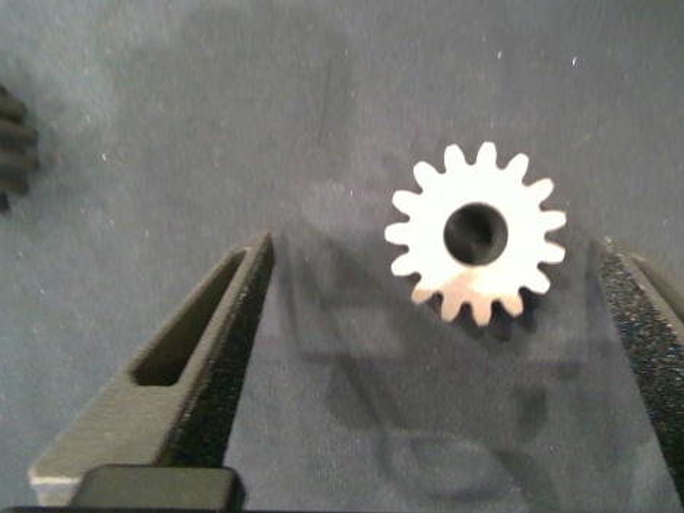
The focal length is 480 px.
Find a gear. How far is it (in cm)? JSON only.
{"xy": [472, 234], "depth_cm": 13.1}
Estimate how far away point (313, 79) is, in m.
0.13
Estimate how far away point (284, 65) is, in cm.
13.1
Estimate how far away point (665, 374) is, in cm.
9.1
